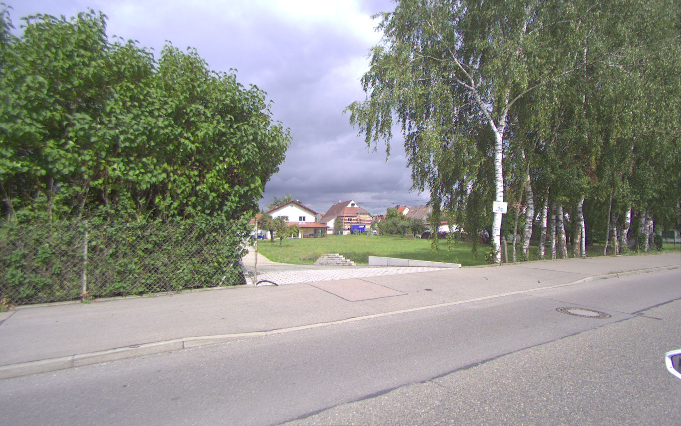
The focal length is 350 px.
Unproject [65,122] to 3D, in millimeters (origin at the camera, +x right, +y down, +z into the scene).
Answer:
(-4916, -1586, 6182)

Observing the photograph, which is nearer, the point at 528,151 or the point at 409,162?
the point at 528,151

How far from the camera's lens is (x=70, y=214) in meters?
5.82

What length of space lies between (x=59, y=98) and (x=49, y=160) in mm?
1134

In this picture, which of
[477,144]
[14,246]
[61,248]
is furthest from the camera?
[477,144]

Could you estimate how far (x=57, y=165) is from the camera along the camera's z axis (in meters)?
5.40

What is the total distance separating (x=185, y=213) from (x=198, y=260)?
1.59 metres

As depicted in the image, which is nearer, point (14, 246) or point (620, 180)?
point (14, 246)

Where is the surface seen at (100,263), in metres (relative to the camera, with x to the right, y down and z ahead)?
(-4.27, 0.81, 6.14)

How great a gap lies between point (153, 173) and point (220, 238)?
1678mm

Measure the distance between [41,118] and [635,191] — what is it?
21505mm

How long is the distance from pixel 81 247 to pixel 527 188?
13.7 m

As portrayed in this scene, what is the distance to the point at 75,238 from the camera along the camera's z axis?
5730 mm

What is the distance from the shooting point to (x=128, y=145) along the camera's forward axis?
228 inches

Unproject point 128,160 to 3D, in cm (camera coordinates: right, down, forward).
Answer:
(-358, -88, 582)

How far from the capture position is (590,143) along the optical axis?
12.3m

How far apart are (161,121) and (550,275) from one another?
31.3 feet

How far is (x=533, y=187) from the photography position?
13.7 metres

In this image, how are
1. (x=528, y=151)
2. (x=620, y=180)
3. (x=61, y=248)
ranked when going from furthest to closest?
1. (x=620, y=180)
2. (x=528, y=151)
3. (x=61, y=248)

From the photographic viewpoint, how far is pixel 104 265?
20.3 ft

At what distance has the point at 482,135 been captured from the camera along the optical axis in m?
13.0

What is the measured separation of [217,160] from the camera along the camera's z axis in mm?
6462

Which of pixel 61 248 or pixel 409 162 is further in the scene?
pixel 409 162
